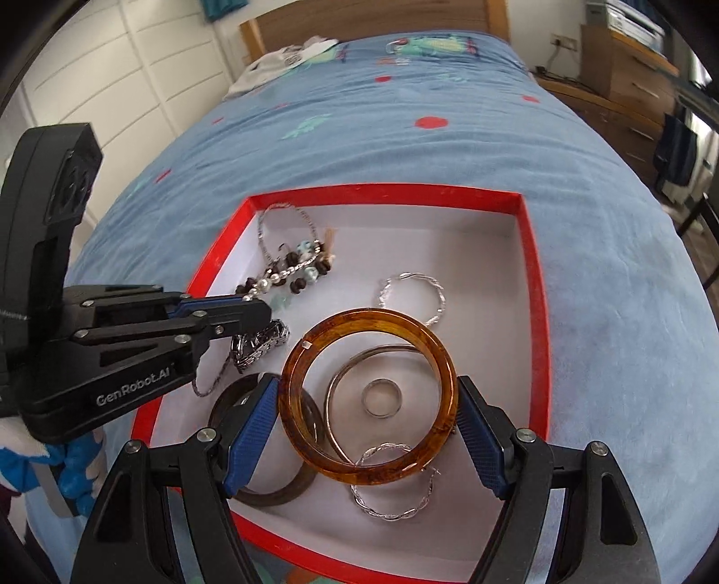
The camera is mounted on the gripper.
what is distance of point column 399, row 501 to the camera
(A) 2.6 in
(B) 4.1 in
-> B
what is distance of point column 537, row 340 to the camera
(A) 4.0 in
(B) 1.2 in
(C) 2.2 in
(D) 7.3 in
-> A
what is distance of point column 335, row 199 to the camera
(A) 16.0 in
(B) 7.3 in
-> B
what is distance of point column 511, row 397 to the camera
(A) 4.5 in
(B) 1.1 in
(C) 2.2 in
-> A
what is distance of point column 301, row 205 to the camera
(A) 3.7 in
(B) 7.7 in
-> B
